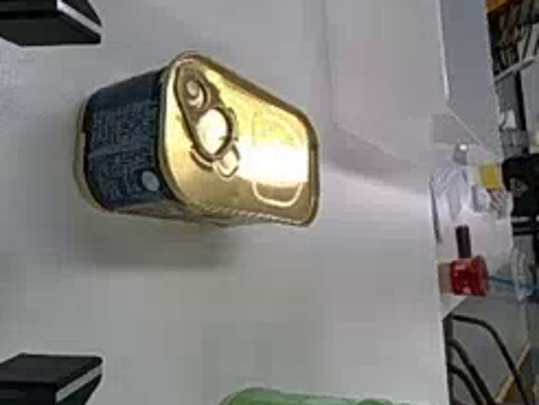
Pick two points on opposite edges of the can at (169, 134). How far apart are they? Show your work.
True size ≈ 10.4 cm
Edge pixels: (80, 124), (316, 151)
Size in pixels = √((316 - 80)² + (151 - 124)²) = 238 px
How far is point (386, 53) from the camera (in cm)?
35.0
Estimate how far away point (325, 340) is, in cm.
32.1
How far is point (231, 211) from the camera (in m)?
0.180
